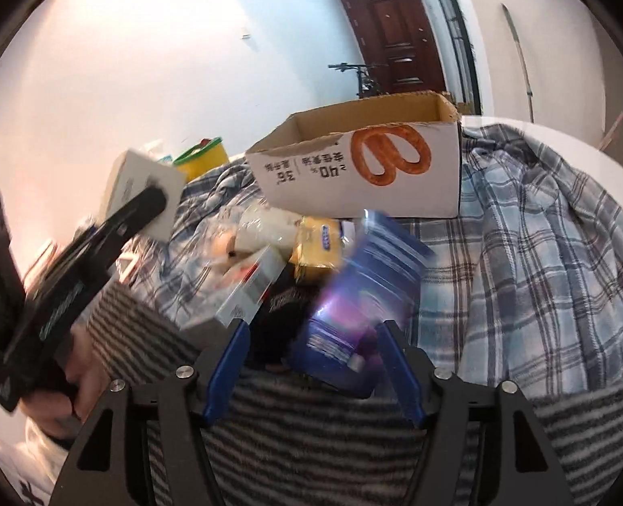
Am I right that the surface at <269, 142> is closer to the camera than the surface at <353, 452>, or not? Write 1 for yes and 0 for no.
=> 0
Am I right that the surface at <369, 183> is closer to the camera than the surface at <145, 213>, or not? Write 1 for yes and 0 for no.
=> 0
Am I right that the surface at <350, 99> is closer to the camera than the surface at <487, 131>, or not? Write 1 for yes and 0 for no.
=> 0
